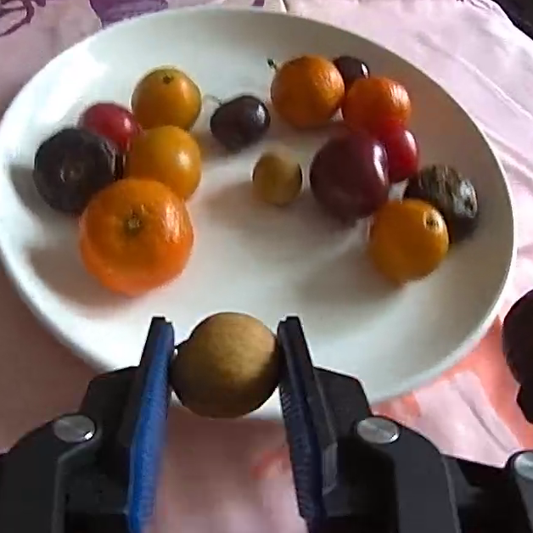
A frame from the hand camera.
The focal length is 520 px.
Operator: Would moving the orange fruit at (135, 224) leftward in the camera view bring it horizontally closer to the tangerine at (305, 90)?
[A] no [B] yes
Robot: A
Operator: Would the orange fruit at (135, 224) have to move rightward in the image to sit directly above or below the small tan fruit at (224, 370)?
[A] yes [B] no
Robot: A
Operator: If the image is given a quarter turn clockwise, would the small tan fruit at (224, 370) end up above or below the tangerine at (305, 90)?
[A] above [B] below
Robot: A
Operator: Sorting objects by depth in ascending order, with depth measured from the camera, which comes first, the tangerine at (305, 90) or the small tan fruit at (224, 370)?
[A] the tangerine [B] the small tan fruit
Robot: B
Operator: If the image is read out row by row starting from the top, is the small tan fruit at (224, 370) reached before the orange fruit at (135, 224)?
[A] no [B] yes
Robot: A
